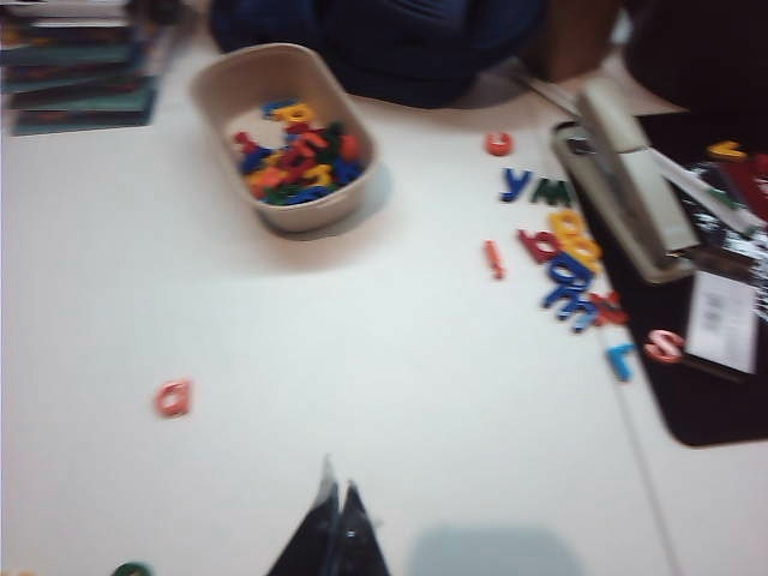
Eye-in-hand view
1. check: width of the orange-red angular letter < 50mm?
yes
2. Camera distance of the stapler? Answer in mm. Digits only.
396
3. I'd like the distance from the camera to the orange-red angular letter. Answer in mm. Digits only.
356
